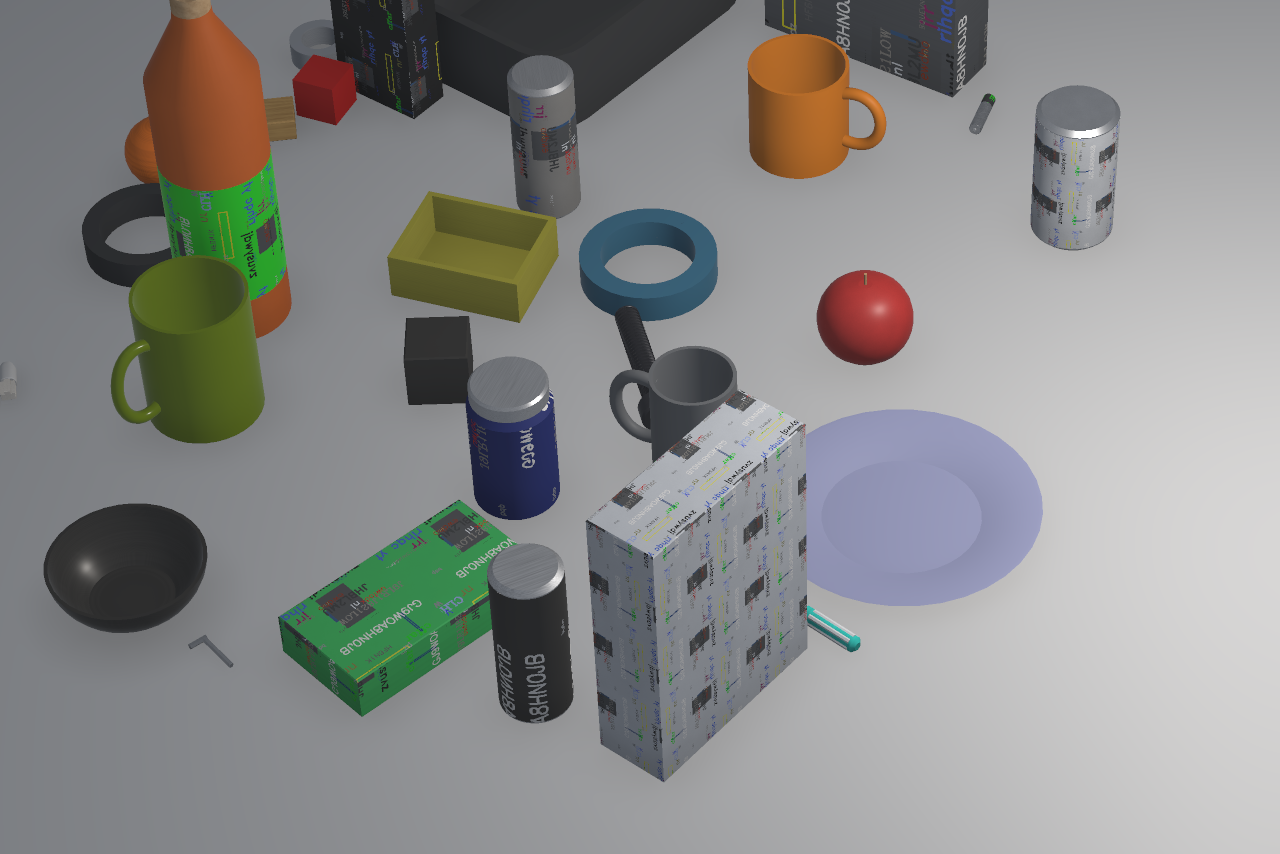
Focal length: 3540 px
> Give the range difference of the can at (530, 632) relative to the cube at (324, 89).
approx. -0.55 metres
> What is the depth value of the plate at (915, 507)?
approx. 2.63 metres
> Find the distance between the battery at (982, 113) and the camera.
approx. 2.96 metres
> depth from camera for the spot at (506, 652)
approx. 2.44 metres
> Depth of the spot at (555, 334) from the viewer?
approx. 2.79 metres
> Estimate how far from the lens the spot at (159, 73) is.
approx. 2.64 metres
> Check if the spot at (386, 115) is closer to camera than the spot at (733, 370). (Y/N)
N
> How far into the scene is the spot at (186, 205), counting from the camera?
approx. 2.71 metres
